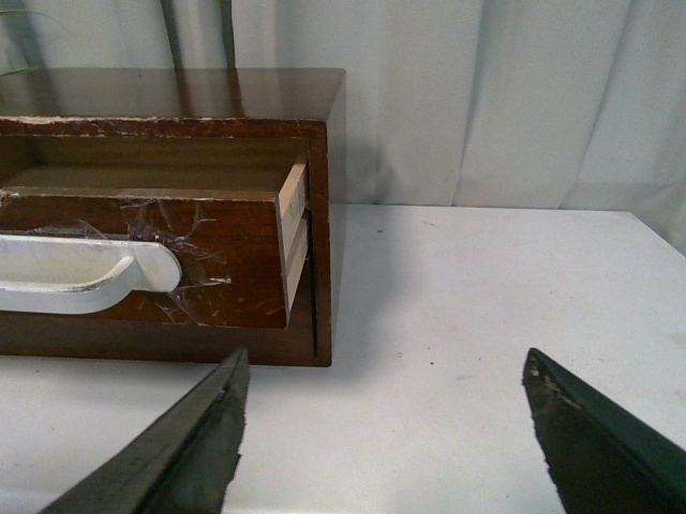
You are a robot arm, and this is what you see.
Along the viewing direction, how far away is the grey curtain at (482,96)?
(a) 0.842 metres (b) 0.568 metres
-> (b) 0.568 metres
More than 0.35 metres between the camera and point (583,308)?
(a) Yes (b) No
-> (a) Yes
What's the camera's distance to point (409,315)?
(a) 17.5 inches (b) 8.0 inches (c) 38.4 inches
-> (a) 17.5 inches
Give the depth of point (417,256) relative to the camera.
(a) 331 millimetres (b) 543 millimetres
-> (b) 543 millimetres
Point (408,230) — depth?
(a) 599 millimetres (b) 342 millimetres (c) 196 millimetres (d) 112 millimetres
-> (a) 599 millimetres
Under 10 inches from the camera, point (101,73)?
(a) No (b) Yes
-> (a) No
